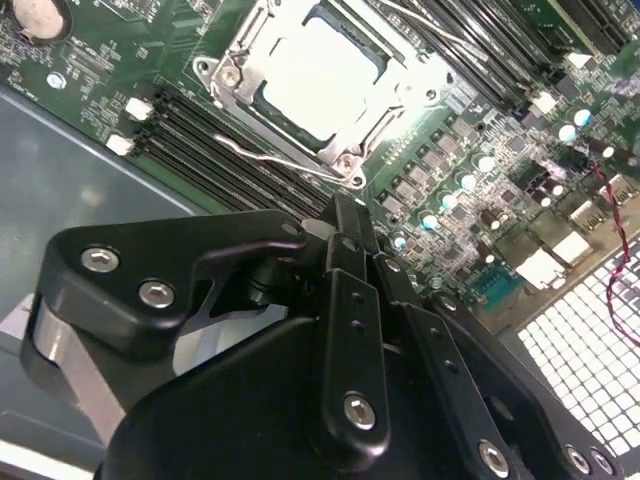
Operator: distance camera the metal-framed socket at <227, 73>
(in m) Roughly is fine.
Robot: 0.18
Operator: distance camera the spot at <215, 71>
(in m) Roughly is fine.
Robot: 0.19
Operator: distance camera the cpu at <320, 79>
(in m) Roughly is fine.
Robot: 0.18
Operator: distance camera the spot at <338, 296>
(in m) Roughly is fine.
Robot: 0.09
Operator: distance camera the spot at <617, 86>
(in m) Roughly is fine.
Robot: 0.20
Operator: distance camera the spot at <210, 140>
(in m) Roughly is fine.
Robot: 0.20
